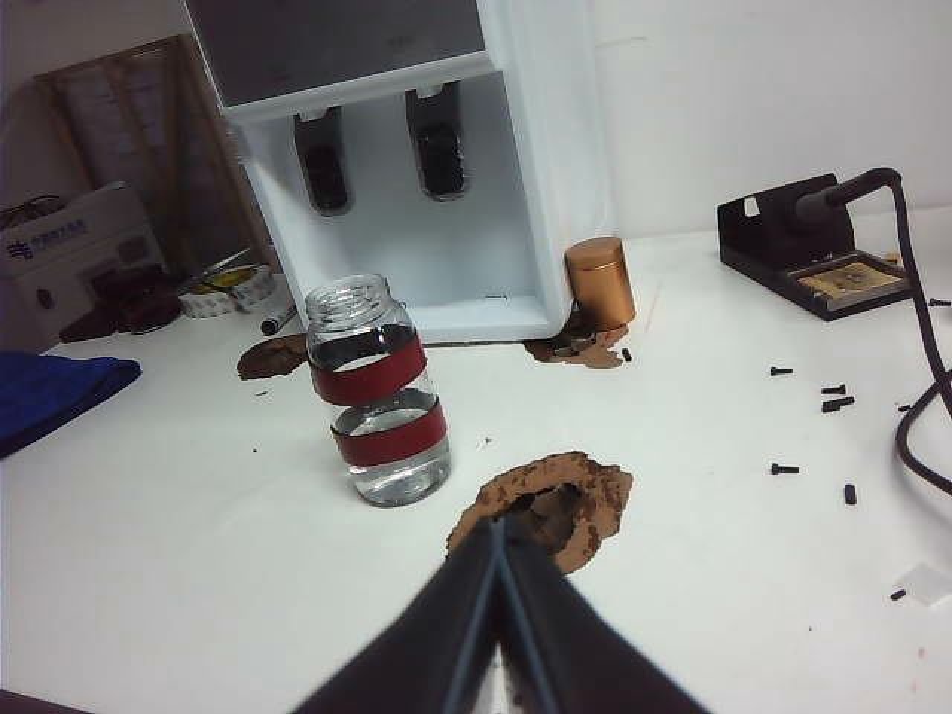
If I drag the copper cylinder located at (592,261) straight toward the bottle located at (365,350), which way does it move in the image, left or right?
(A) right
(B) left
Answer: B
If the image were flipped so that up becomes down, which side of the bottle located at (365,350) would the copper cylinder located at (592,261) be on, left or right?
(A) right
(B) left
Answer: A
